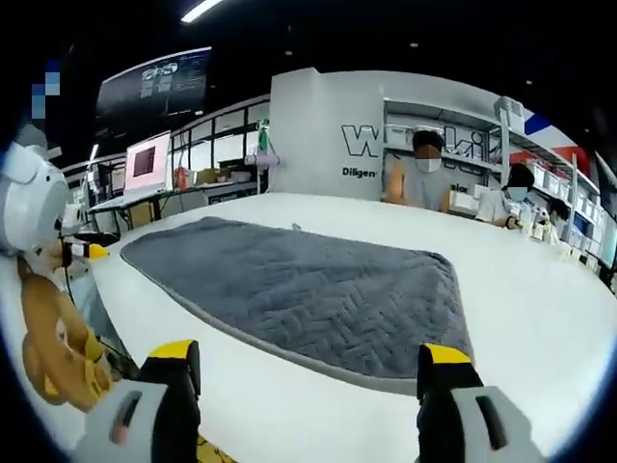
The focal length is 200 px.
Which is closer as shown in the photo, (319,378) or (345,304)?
(319,378)

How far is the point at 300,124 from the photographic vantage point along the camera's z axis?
256.7 cm

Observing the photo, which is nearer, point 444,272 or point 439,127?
point 444,272

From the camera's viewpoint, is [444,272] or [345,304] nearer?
[345,304]

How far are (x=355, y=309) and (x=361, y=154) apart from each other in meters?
2.674

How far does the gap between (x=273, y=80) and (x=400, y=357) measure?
366.7cm

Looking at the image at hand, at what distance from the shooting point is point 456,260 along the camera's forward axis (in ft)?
1.189

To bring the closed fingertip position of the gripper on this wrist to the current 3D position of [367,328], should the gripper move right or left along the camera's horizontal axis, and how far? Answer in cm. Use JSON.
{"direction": "right", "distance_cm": 4.8}

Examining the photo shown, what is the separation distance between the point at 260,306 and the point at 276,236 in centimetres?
23.7

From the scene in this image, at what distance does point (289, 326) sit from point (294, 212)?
1.889 feet

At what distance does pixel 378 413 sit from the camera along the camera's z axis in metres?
0.110

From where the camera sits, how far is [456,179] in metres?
1.984

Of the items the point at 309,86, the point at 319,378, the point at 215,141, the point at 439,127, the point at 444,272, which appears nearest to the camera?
the point at 319,378

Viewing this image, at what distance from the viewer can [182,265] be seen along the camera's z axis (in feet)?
1.032

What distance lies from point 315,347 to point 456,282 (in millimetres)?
257

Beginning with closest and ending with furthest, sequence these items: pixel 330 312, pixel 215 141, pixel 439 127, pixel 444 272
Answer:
pixel 330 312
pixel 444 272
pixel 439 127
pixel 215 141

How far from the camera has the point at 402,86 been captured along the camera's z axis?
6.186 feet

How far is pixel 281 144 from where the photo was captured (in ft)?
9.028

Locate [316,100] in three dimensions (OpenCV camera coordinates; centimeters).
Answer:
(10.7, -213.8, 236.6)

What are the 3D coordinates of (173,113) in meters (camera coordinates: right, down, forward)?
(-0.550, -0.546, 0.542)

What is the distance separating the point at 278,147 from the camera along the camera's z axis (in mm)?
2780

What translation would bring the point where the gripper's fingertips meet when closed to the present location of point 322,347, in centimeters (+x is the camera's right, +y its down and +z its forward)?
(0.1, 3.4, 4.0)

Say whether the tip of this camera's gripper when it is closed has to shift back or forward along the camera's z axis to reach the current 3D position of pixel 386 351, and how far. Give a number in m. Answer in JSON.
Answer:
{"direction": "forward", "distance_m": 0.028}

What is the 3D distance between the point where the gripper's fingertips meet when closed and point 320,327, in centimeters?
6.8

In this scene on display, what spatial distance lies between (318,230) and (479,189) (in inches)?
84.53

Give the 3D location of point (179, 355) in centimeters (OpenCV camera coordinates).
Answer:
(-6.5, 5.3, 7.6)

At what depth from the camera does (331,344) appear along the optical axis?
170mm
